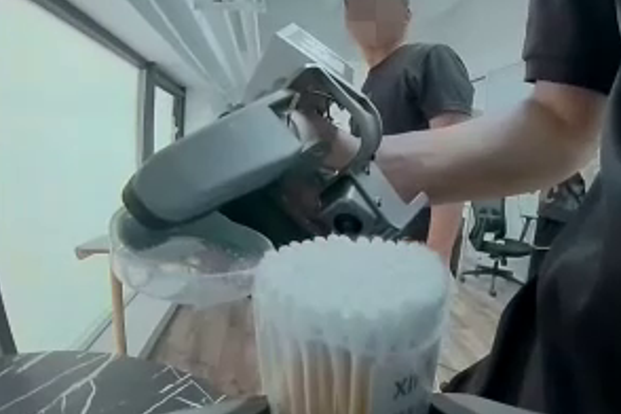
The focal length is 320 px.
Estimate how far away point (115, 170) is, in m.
1.75
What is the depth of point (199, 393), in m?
0.44
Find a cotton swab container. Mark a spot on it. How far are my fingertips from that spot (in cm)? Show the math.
Where the fingertips would meet: pixel (369, 387), depth ≈ 11.0 cm
Cotton swab container: pixel (345, 368), depth ≈ 8.0 cm
Ahead = object depth − fingertip depth = 8.0 − 11.0 = -3.0 cm
Right of the fingertips ≈ -0.9 cm
Down from the fingertips ≈ -2.0 cm
Total distance = √(ahead² + right² + down²) = √((-3.0)² + (-0.9)² + (-2.0)²) = 3.7 cm
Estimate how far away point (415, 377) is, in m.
0.09
